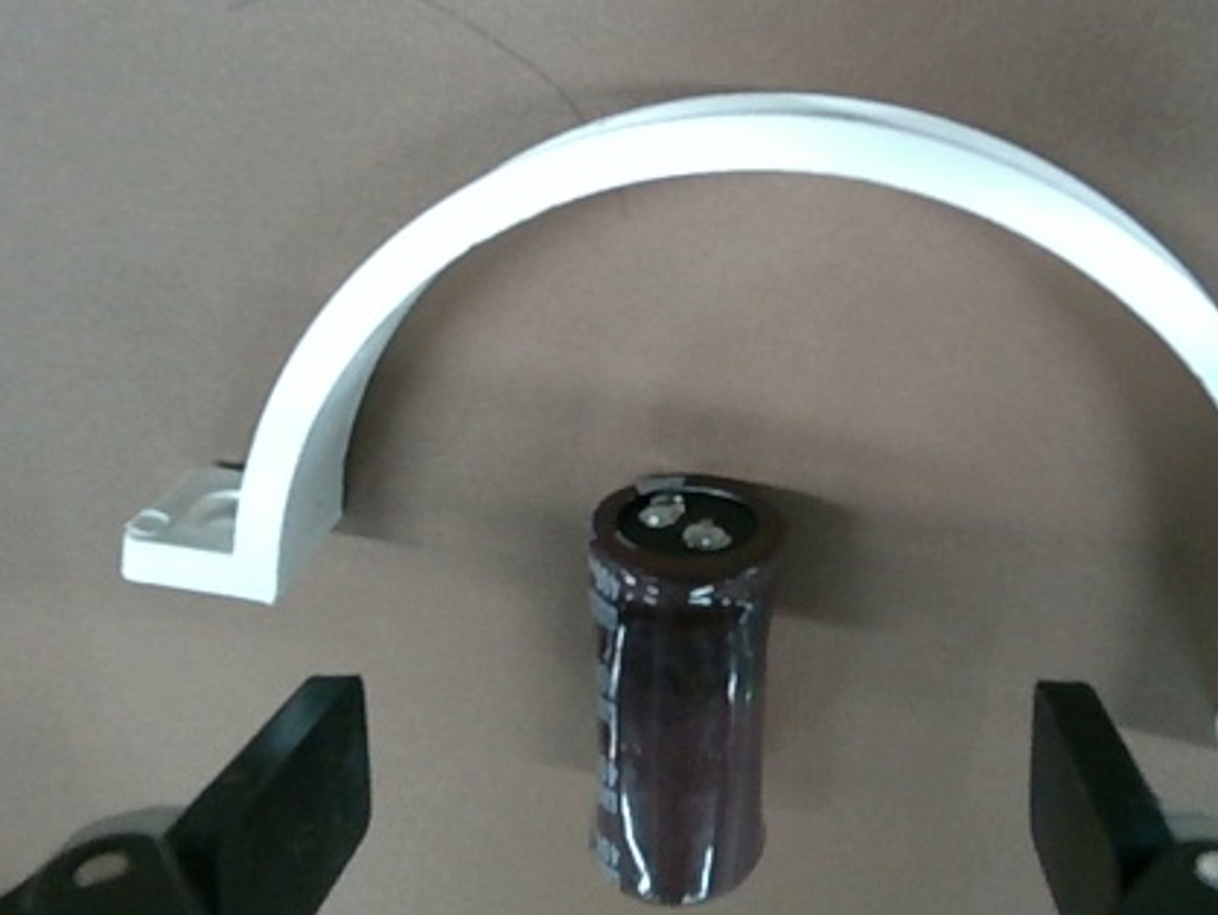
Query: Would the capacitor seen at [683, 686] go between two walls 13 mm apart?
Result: Nope.
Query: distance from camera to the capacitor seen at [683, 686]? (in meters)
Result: 0.16 m.
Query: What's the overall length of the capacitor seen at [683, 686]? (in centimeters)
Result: 7 cm.
